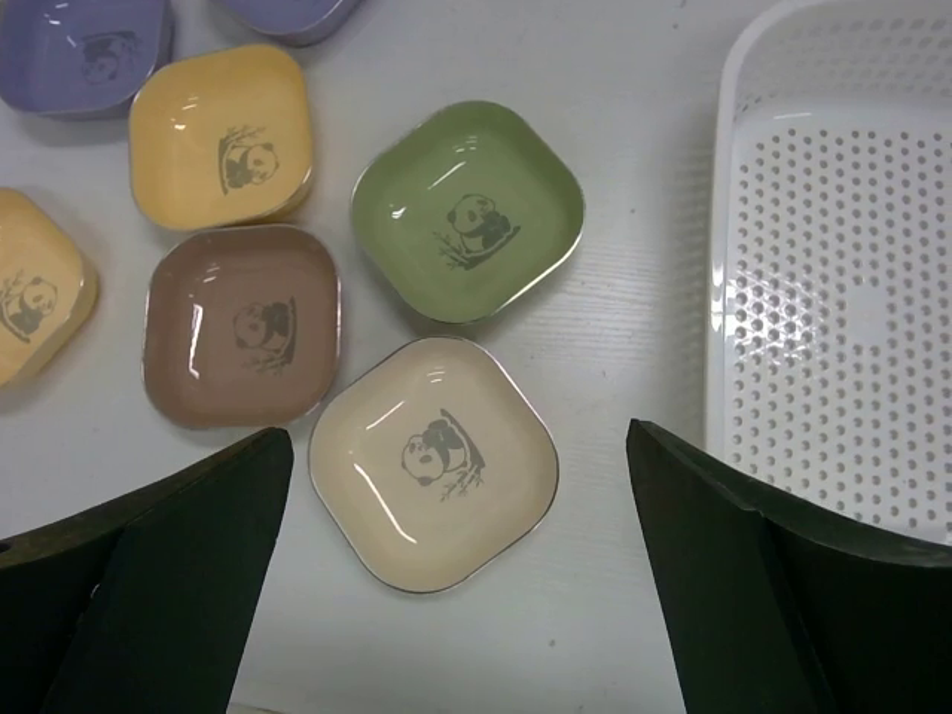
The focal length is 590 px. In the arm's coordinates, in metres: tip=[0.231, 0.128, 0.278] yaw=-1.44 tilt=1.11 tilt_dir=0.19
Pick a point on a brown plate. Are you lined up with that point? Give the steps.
Brown plate: pixel (243, 313)
Going straight down, the gripper lands at: (520, 476)
Gap right in the image ≈ -0.202 m
Gap up in the image ≈ 0.123 m
Image right, in the arm's axes = (cos(yaw), sin(yaw)) = (cos(-1.44), sin(-1.44)) = (0.130, -0.991)
Image up, in the arm's axes = (-sin(yaw), cos(yaw)) = (0.991, 0.130)
Move = gap right · image right + gap up · image up = -0.202 · (0.130, -0.991) + 0.123 · (0.991, 0.130) = (0.096, 0.216) m
New position = tip + move = (0.231, 0.128) + (0.096, 0.216) = (0.327, 0.344) m
Distance to move = √(0.096² + 0.216²) = 0.236 m
Lined up (within 0.02 m)? 0.236 ≥ 0.02, so no
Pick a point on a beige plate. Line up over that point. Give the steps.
Beige plate: pixel (435, 460)
Going straight down, the gripper lands at: (520, 476)
Gap right in the image ≈ -0.058 m
Gap up in the image ≈ 0.013 m
Image right, in the arm's axes = (cos(yaw), sin(yaw)) = (cos(-1.44), sin(-1.44)) = (0.130, -0.991)
Image up, in the arm's axes = (-sin(yaw), cos(yaw)) = (0.991, 0.130)
Move = gap right · image right + gap up · image up = -0.058 · (0.130, -0.991) + 0.013 · (0.991, 0.130) = (0.005, 0.059) m
New position = tip + move = (0.231, 0.128) + (0.005, 0.059) = (0.236, 0.187) m
Distance to move = √(0.005² + 0.059²) = 0.059 m
Lined up before moving (within 0.02 m)? 0.059 ≥ 0.02, so no
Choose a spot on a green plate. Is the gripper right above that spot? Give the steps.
Green plate: pixel (467, 211)
Going straight down, the gripper lands at: (520, 476)
Gap right in the image ≈ -0.031 m
Gap up in the image ≈ 0.191 m
Image right, in the arm's axes = (cos(yaw), sin(yaw)) = (cos(-1.44), sin(-1.44)) = (0.130, -0.991)
Image up, in the arm's axes = (-sin(yaw), cos(yaw)) = (0.991, 0.130)
Move = gap right · image right + gap up · image up = -0.031 · (0.130, -0.991) + 0.191 · (0.991, 0.130) = (0.185, 0.056) m
New position = tip + move = (0.231, 0.128) + (0.185, 0.056) = (0.416, 0.184) m
Distance to move = √(0.185² + 0.056²) = 0.193 m
Lined up (within 0.02 m)? 0.193 ≥ 0.02, so no
